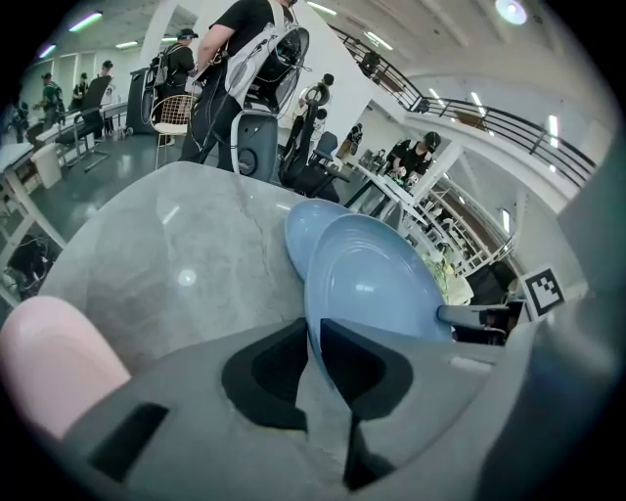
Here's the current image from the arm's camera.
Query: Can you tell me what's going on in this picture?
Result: A fisheye view from a gripper shows its dark-padded jaws at a pair of blue dishes, with people working at tables in a large bright room behind.
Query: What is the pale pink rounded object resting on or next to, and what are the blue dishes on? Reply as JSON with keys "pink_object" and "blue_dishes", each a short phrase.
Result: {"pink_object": "next to the grey gripper", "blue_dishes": "on the grey marbled table"}
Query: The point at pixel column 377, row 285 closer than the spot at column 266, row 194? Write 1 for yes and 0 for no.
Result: 1
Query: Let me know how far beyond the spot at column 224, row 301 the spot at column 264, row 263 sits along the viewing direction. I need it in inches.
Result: 2.2
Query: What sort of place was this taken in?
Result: A large indoor workspace with a railed upper level
